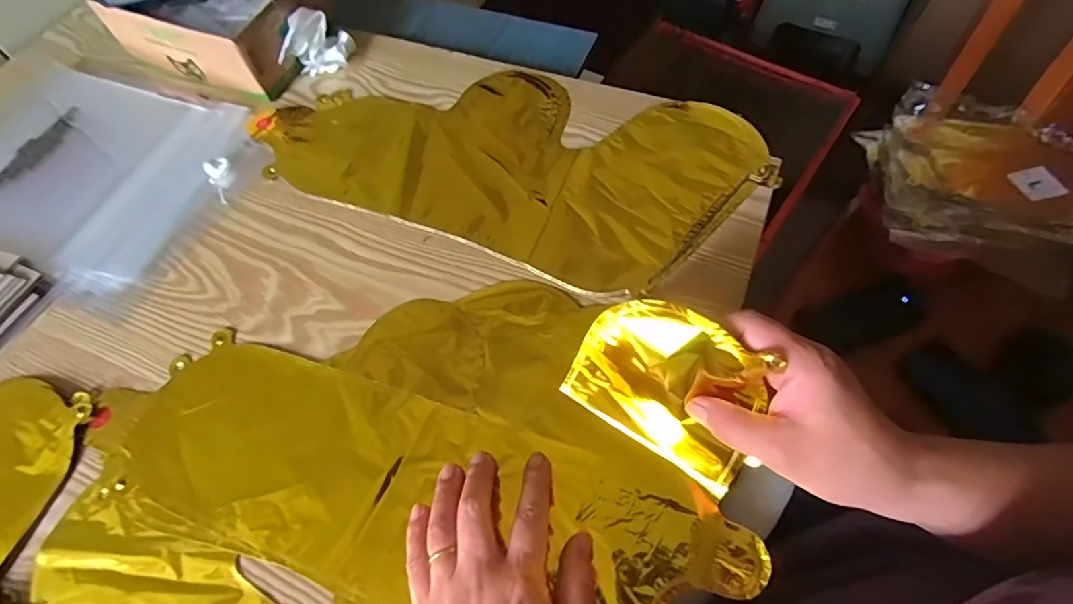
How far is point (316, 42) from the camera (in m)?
0.505
